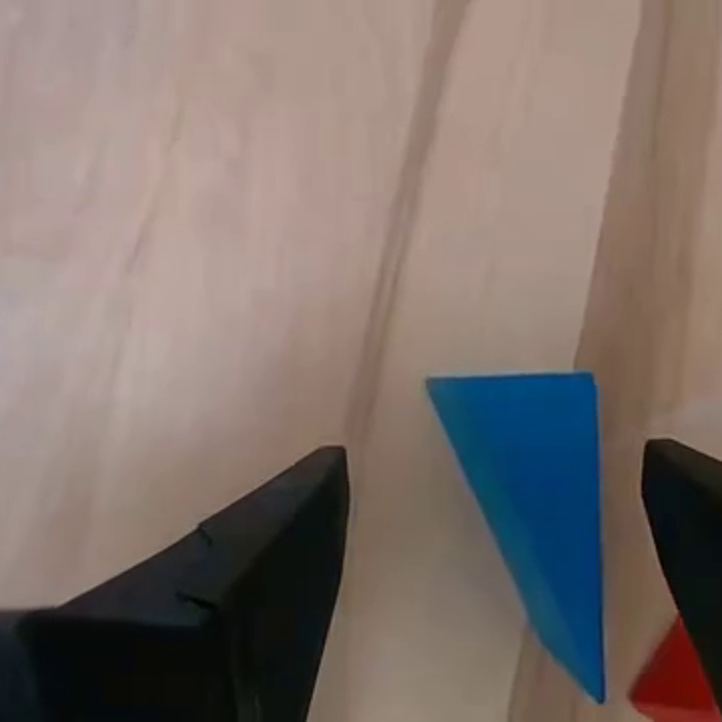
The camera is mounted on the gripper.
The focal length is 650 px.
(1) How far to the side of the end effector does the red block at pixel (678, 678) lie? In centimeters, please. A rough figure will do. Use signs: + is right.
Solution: 4
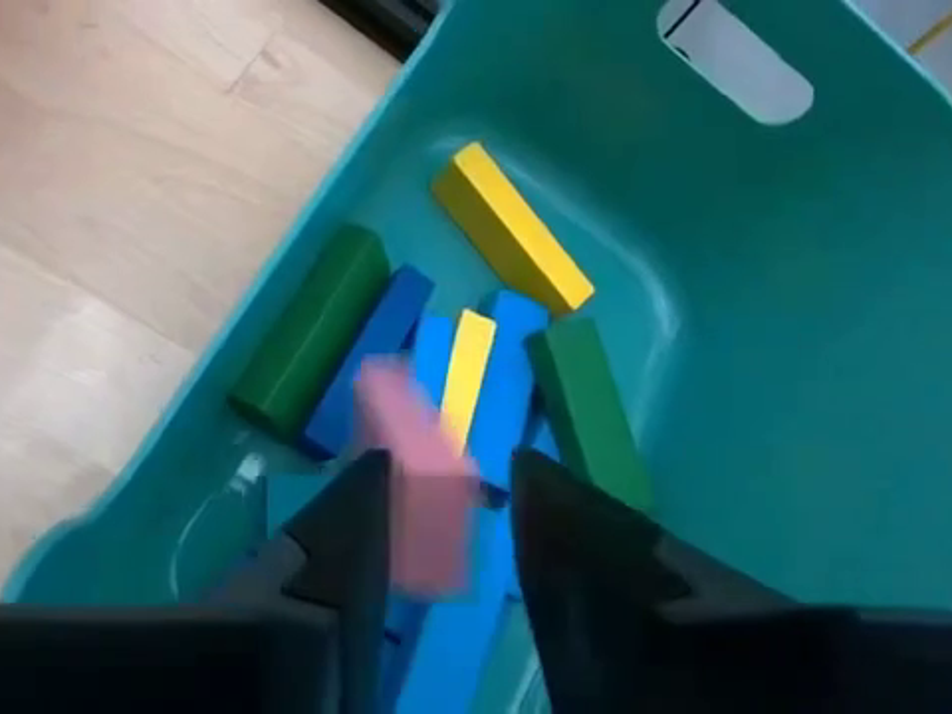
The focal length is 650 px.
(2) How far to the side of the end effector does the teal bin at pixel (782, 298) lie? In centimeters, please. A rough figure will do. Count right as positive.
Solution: 14
